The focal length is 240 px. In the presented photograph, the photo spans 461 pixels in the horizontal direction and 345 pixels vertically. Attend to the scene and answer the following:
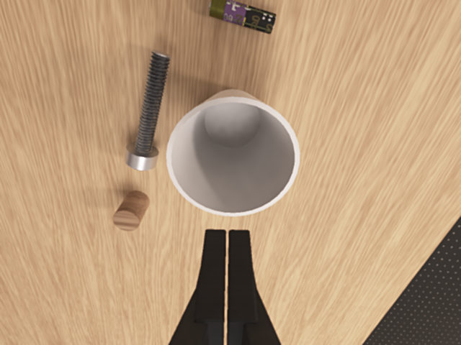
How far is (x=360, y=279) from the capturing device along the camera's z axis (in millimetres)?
351

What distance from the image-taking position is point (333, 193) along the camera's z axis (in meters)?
0.278

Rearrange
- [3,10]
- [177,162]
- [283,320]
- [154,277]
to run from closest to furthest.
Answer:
[177,162] < [3,10] < [154,277] < [283,320]

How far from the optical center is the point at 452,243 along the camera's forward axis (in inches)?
54.42

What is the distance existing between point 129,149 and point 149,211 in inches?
3.66

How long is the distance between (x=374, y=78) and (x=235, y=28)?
0.131 metres

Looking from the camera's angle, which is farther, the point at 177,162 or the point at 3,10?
the point at 3,10

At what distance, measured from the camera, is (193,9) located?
0.193m

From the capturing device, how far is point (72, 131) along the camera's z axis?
0.795 ft

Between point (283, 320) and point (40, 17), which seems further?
point (283, 320)

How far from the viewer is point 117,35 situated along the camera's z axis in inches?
7.94

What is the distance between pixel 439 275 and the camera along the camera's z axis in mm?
1514

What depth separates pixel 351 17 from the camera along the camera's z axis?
19.5cm

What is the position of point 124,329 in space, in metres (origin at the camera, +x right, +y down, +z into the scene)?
(-0.181, 0.269, 0.416)

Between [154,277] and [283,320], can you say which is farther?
[283,320]

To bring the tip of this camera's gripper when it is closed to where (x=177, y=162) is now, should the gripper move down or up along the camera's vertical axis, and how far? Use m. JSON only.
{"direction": "up", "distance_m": 0.039}

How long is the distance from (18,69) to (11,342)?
1.644 feet

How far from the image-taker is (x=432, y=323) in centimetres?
177.1

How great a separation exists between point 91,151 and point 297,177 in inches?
8.70

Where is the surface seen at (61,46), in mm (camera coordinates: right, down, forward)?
(-144, -107, 206)

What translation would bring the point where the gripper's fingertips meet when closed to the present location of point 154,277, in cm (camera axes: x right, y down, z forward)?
(-10.8, 11.8, 24.7)

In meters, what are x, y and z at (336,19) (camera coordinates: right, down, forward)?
(0.086, -0.123, 0.196)

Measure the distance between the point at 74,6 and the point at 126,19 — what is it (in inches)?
1.58

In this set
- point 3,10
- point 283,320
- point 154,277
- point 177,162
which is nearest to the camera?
point 177,162

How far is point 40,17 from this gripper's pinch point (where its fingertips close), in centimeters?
23.7

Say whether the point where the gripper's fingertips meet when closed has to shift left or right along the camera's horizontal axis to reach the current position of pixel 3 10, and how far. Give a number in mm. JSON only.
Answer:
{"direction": "left", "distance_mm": 179}

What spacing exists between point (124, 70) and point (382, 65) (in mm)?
226
